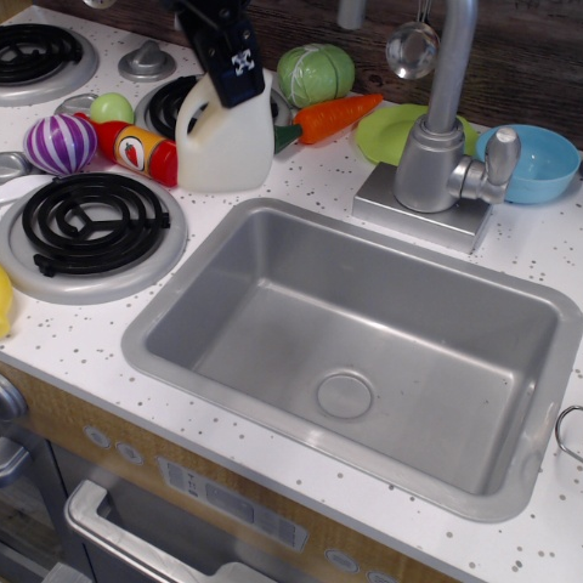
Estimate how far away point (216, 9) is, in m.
0.365
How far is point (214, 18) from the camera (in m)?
0.360
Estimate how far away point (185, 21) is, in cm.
41.1
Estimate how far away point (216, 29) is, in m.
0.353
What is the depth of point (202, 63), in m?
0.432
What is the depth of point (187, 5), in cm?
37.4
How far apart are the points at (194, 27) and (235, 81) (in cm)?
4.4
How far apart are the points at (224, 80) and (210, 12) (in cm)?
3.7
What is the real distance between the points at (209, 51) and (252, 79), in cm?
3.7
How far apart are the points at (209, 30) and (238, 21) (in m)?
0.043
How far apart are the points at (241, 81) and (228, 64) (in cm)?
2.3
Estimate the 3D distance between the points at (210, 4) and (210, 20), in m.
0.015
